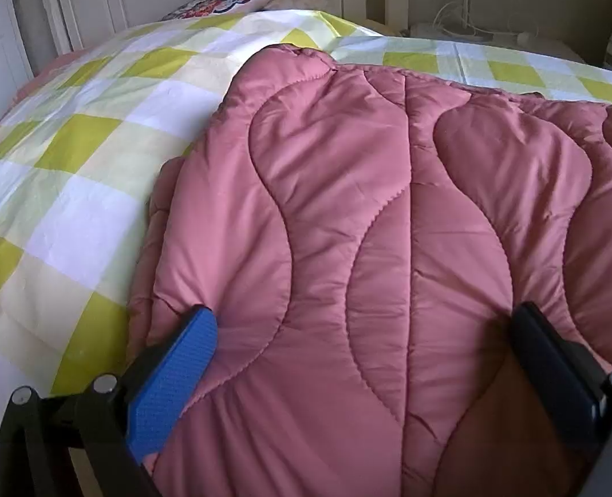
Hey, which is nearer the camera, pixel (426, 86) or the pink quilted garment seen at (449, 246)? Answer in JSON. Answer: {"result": "pink quilted garment seen at (449, 246)"}
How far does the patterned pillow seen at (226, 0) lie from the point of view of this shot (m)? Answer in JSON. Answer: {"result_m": 0.738}
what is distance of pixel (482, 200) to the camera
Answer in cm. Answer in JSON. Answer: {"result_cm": 11.9}
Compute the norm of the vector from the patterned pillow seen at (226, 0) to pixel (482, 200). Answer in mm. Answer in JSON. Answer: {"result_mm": 916}
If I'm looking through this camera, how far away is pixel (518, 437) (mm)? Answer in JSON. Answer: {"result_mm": 76}
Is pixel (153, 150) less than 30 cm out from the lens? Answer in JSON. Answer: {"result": true}
